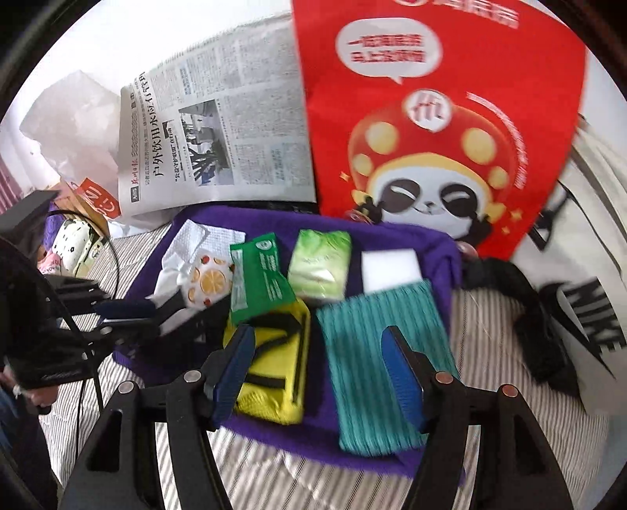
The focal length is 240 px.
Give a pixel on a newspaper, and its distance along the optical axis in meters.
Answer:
(219, 137), 0.214 meters

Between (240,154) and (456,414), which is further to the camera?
(240,154)

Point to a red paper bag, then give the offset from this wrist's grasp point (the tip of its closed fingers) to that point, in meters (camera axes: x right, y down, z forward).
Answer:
(438,117), offset (0.088, -0.148, 0.008)

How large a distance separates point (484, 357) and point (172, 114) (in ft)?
1.377

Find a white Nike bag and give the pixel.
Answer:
[588,274]

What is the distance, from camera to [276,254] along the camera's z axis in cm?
24.4

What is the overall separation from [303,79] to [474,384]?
299 millimetres

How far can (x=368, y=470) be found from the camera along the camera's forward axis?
4.62 inches

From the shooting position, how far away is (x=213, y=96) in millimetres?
177

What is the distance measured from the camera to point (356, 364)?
5.99 inches

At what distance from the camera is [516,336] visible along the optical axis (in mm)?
179

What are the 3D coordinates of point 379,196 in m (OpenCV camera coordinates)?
(0.056, -0.065, 0.213)

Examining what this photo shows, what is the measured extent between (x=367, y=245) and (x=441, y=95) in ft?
0.517

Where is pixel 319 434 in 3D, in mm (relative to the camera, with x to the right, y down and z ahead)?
(0, 127, 150)

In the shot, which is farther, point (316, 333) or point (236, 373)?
point (316, 333)

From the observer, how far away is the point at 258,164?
22.9cm

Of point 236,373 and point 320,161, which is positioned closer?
point 236,373

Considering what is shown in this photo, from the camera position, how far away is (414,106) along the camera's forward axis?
14.0cm

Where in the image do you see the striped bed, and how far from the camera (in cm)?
(489, 314), 20.0 cm

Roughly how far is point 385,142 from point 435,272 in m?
0.122

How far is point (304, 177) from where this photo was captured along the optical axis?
0.229 meters
